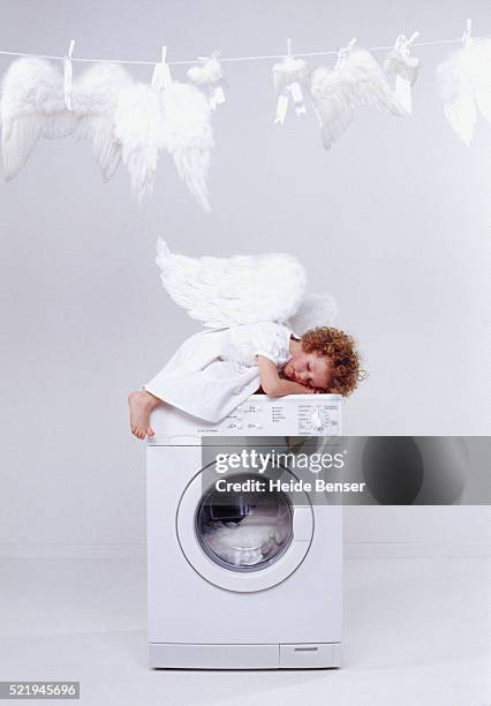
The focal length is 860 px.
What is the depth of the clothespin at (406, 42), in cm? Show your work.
Edge pixels: (416, 31), (403, 54)
True size ≈ 8.4 cm
Size in pixels = √((416 - 403)² + (54 - 31)²) = 26 px
Depth = focal length · true size / size in pixels = 860 · 8.4 / 26 = 277.8 cm
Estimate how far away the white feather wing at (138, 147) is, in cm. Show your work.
Edge pixels: (136, 82), (141, 199)
True size ≈ 38.3 cm
Size in pixels = √((141 - 136)² + (199 - 82)²) = 117 px
Depth = focal length · true size / size in pixels = 860 · 38.3 / 117 = 281.5 cm
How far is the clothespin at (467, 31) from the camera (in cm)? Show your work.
Edge pixels: (470, 18), (463, 44)
True size ≈ 8.1 cm
Size in pixels = √((470 - 463)² + (44 - 18)²) = 27 px
Depth = focal length · true size / size in pixels = 860 · 8.1 / 27 = 258.0 cm
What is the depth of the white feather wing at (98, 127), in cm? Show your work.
Edge pixels: (121, 66), (105, 177)
True size ≈ 37.2 cm
Size in pixels = √((121 - 105)² + (177 - 66)²) = 112 px
Depth = focal length · true size / size in pixels = 860 · 37.2 / 112 = 285.6 cm
